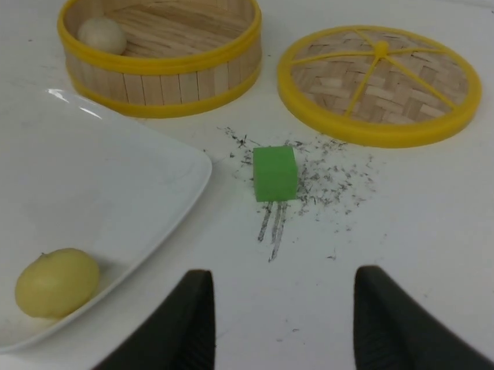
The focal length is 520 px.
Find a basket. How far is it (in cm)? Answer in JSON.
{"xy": [187, 15], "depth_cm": 65.1}
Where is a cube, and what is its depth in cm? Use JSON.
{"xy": [275, 165], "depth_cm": 44.2}
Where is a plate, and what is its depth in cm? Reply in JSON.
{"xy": [63, 176], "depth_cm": 46.7}
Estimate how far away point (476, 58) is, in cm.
64.6
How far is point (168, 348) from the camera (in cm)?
8.2
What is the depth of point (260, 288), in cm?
38.9
